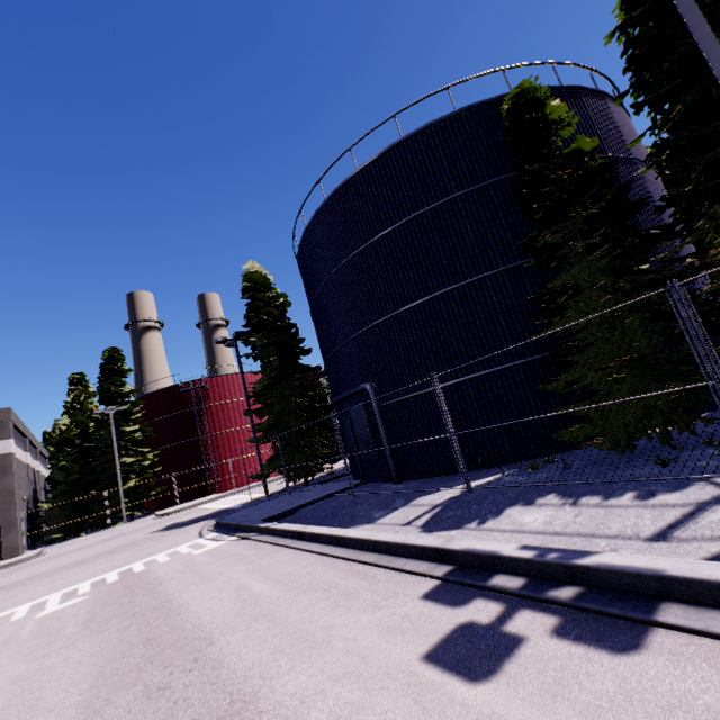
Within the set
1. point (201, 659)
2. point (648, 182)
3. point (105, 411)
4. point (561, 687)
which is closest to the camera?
point (561, 687)

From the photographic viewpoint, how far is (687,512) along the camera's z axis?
5164 mm

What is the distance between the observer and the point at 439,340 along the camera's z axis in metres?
12.5

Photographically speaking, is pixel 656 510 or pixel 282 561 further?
pixel 282 561

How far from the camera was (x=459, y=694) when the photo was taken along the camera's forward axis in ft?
9.86

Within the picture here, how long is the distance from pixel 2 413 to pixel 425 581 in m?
36.1

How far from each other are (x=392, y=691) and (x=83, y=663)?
5473 millimetres

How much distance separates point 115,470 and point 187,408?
8263mm

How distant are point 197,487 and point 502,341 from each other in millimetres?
35465

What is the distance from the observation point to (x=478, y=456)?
11.7 metres

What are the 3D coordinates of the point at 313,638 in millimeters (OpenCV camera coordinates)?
(-585, 3487, 4508)

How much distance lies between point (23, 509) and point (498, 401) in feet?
127

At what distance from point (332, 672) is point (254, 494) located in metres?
24.8

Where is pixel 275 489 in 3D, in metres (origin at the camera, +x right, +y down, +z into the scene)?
(-6.05, 9.25, 25.62)

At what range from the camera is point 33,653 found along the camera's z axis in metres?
6.67

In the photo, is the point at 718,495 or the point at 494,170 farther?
the point at 494,170

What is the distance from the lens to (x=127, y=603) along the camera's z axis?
8.13 meters

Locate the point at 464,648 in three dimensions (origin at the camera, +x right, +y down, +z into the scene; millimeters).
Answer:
(1028, 2849, 3555)

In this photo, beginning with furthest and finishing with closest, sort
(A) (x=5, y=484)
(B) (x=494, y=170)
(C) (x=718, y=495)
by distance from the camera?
(A) (x=5, y=484) > (B) (x=494, y=170) > (C) (x=718, y=495)

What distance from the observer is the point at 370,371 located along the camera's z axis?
14523 millimetres

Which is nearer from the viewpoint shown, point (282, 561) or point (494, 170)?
point (282, 561)

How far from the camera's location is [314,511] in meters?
12.7

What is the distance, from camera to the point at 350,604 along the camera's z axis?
16.8 feet
